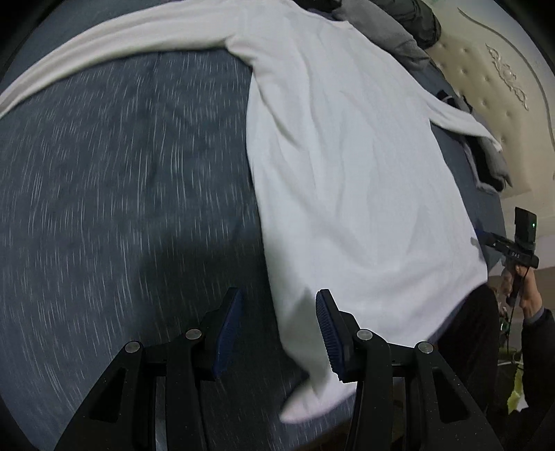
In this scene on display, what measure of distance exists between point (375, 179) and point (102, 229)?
0.272 meters

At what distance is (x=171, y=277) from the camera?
14.0cm

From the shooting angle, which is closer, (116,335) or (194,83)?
(116,335)

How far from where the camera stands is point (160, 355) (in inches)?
2.72

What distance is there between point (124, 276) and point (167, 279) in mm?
34

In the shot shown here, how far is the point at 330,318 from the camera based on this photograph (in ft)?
0.314

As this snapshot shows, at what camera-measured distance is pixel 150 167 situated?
5.65 inches

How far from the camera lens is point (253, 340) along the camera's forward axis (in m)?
0.156

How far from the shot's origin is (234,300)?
0.109m

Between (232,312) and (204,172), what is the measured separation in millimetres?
115

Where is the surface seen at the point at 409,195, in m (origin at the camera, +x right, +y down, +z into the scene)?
(0.180, -0.056, 0.249)

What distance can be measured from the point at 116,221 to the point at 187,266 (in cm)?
6.7

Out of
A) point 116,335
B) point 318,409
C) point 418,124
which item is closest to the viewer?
point 116,335

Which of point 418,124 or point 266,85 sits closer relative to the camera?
point 266,85

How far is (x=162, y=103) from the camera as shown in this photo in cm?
15.0

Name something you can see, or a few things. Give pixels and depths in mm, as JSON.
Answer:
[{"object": "white long-sleeved shirt", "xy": [347, 173], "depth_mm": 210}]

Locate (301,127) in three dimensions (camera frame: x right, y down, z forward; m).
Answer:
(0.025, -0.112, 0.200)

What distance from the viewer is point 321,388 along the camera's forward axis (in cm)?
16.0
